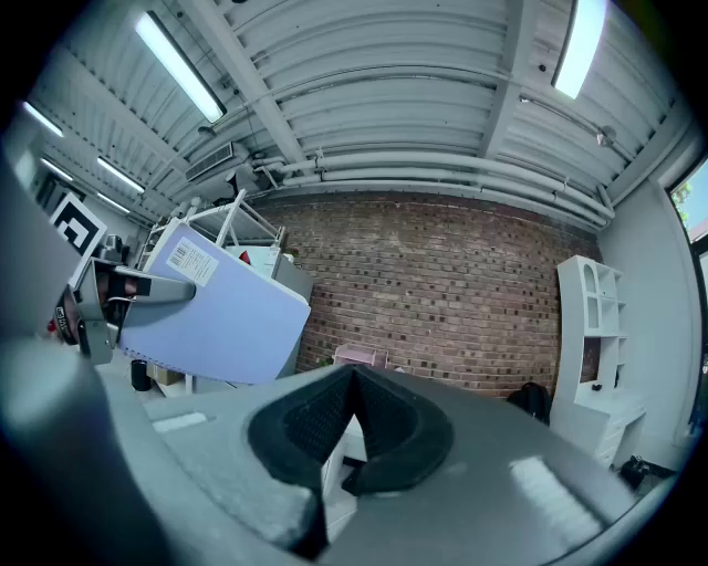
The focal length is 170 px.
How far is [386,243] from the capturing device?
55.94 inches

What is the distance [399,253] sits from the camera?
137.1 cm

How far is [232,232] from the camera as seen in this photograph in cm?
108.9

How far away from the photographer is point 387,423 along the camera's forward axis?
71mm

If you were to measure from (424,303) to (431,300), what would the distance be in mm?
67

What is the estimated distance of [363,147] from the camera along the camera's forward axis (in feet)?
4.748

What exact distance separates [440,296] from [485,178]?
43.70 inches

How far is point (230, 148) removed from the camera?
1.273 m

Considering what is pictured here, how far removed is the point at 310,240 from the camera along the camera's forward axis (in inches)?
63.36

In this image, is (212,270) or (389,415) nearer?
(389,415)

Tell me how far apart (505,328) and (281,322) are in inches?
60.76

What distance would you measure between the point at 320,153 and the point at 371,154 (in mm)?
491

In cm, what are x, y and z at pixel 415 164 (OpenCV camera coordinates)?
(55.4, -107.3, 126.2)

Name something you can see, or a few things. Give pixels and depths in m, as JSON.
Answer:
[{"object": "red brick wall", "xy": [443, 289], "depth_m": 1.221}]

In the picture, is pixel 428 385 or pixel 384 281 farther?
pixel 384 281

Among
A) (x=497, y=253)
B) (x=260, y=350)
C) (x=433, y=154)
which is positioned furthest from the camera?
(x=497, y=253)

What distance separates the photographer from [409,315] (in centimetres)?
122.9

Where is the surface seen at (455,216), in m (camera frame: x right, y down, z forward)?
(0.940, -0.627, 1.347)
